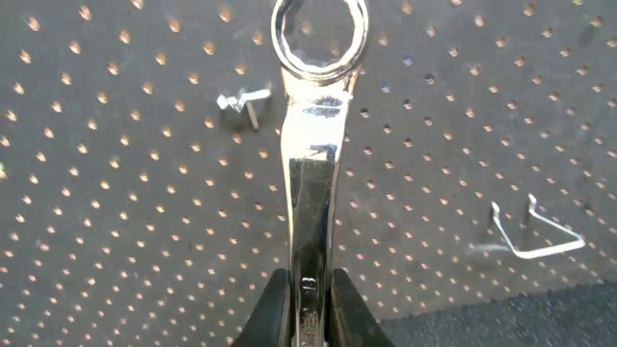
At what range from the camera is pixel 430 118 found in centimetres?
19.2

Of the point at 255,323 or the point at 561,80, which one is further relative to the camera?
the point at 561,80

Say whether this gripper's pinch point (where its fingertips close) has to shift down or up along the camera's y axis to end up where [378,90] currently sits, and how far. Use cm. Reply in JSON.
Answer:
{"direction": "up", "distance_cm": 8.4}

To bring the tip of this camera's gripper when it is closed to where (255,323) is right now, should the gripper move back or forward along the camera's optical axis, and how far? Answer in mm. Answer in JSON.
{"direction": "back", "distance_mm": 29}

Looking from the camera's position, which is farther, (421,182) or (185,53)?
(421,182)

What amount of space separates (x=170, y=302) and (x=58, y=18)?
0.697 ft

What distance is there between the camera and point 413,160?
205 mm

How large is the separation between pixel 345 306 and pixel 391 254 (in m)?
0.189

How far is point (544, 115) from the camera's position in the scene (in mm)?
195

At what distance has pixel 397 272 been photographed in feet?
0.852

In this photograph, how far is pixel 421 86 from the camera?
0.179 m

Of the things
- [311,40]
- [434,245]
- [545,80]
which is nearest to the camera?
[311,40]

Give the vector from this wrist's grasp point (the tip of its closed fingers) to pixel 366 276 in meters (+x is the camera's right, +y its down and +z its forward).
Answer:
(0.054, 0.049, 0.163)

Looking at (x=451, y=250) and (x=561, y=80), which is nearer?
(x=561, y=80)

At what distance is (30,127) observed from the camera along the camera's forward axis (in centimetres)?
17.5

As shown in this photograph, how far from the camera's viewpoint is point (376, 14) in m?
0.158

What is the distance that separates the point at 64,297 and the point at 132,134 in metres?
0.165

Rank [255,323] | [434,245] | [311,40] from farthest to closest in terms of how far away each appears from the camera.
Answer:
1. [434,245]
2. [311,40]
3. [255,323]

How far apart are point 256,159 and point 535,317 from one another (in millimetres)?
279

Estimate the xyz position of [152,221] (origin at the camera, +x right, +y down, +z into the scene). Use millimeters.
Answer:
(-103, 32, 215)

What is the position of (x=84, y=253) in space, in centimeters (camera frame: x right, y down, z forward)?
(-15.8, 5.7, 22.5)

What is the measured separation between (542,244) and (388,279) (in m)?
0.129

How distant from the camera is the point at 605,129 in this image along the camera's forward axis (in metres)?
0.204

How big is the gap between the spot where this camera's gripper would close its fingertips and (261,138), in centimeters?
11.2

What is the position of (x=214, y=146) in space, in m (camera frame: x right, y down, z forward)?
(-0.053, -0.017, 0.189)

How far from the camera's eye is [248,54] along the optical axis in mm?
163

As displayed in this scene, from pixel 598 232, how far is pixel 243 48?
1.012 ft
